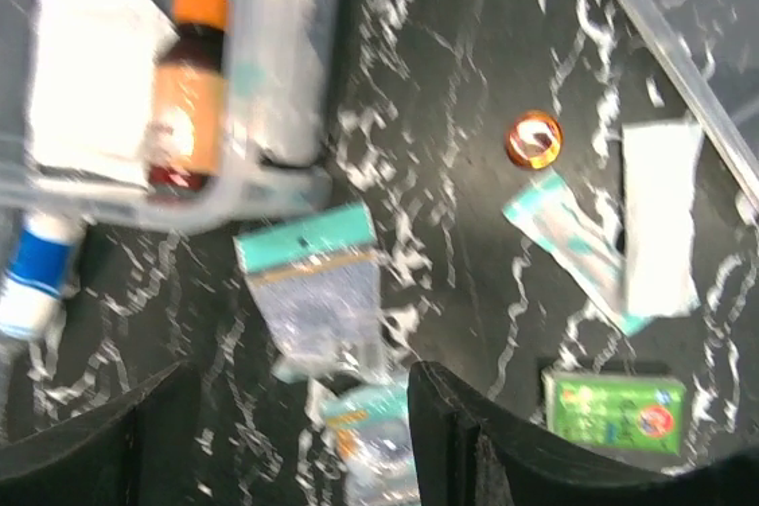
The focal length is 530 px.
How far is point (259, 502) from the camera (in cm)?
34.0
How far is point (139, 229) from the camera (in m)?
0.333
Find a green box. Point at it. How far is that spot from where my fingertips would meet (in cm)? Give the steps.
Where the fingertips would meet: at (303, 370), depth ≈ 14.9 cm
Green box: at (610, 412), depth ≈ 25.0 cm
Ahead = object depth − fingertip depth = 25.0 − 14.9 = 10.1 cm
Right of the fingertips ≈ 14.1 cm
Down from the fingertips ≈ 3.2 cm
Distance = √(ahead² + right² + down²) = √(10.1² + 14.1² + 3.2²) = 17.6 cm
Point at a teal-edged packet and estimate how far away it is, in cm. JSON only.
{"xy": [368, 420], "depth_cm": 29.6}
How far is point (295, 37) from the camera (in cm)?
25.1
